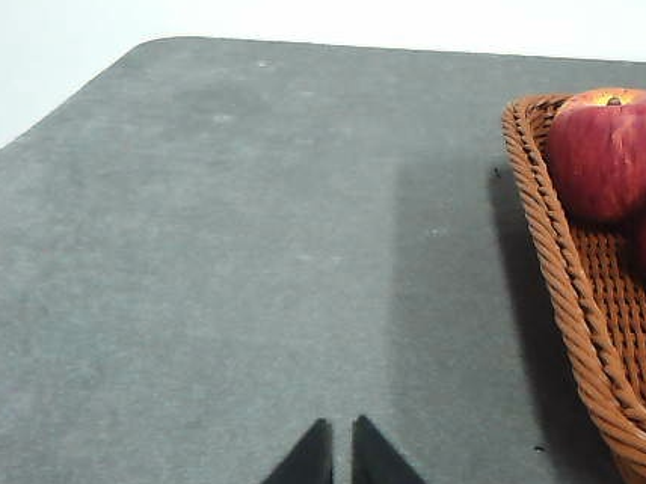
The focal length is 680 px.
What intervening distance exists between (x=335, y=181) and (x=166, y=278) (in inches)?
5.69

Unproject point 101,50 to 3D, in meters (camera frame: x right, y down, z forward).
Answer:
(-0.231, -0.200, 0.739)

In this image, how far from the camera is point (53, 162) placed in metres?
0.47

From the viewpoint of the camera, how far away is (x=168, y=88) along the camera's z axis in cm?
60.9

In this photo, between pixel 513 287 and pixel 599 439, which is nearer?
pixel 599 439

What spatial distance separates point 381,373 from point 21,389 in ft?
0.49

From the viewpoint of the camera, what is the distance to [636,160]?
1.127ft

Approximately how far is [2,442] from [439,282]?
21.2cm

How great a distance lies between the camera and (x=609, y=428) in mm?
191

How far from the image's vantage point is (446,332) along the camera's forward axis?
320 millimetres

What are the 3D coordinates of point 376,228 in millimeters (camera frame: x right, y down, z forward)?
(31, -8, 401)

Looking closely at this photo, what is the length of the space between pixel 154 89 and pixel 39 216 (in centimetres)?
23.0

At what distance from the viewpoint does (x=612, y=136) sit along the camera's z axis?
1.129ft

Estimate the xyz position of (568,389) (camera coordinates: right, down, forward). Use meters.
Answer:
(0.104, 0.063, 0.286)

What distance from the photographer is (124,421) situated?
27.0cm

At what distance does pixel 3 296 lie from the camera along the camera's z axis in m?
0.34

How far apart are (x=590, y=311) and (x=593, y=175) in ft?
0.47

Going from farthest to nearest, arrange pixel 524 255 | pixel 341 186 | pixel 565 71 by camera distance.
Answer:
pixel 565 71 > pixel 341 186 > pixel 524 255

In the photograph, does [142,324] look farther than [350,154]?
No

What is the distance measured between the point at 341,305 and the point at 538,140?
0.16m

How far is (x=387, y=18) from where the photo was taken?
0.70 m

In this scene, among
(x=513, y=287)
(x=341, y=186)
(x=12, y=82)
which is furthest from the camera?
(x=12, y=82)

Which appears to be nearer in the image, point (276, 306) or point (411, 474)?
point (411, 474)
